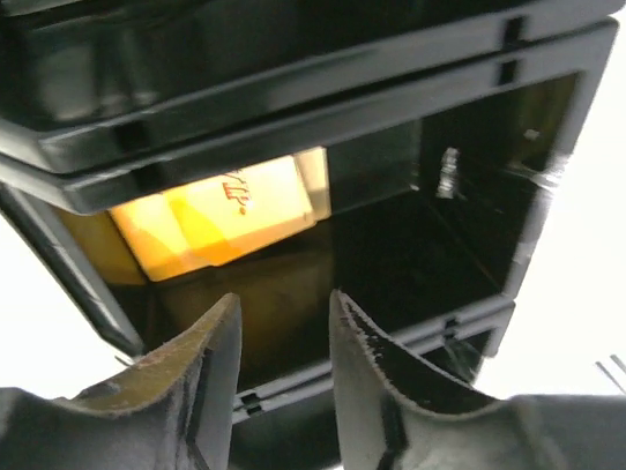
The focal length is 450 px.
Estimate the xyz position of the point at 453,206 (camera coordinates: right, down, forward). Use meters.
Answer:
(0.065, -0.013, 0.211)

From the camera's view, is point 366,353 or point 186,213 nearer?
point 366,353

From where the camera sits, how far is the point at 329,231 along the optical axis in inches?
9.01

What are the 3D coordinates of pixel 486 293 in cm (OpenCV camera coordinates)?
(7.4, 2.5, 19.5)

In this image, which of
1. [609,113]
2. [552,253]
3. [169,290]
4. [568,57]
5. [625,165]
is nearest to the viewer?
[568,57]

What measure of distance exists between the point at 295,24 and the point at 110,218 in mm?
111

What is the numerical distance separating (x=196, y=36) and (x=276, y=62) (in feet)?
0.093

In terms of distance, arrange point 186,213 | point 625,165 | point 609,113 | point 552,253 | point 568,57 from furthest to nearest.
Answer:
point 552,253
point 625,165
point 609,113
point 186,213
point 568,57

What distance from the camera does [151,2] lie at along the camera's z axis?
5.10 inches

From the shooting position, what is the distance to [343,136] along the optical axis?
0.352 feet

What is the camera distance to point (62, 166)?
0.294 ft

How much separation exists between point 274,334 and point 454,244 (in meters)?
0.095

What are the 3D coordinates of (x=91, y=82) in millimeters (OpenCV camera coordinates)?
(-49, -34, 99)

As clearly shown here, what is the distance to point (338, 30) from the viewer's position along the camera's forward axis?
4.08 inches

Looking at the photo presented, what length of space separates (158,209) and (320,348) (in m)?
0.087

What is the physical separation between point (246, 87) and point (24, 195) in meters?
0.079

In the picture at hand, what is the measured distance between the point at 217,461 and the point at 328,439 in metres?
0.195

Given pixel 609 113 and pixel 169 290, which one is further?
pixel 609 113

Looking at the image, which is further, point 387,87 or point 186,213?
point 186,213

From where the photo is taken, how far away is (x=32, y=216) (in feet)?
0.444

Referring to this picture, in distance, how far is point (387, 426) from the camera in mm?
66

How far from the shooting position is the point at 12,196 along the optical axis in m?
0.132

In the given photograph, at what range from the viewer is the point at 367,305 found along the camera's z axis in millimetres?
197
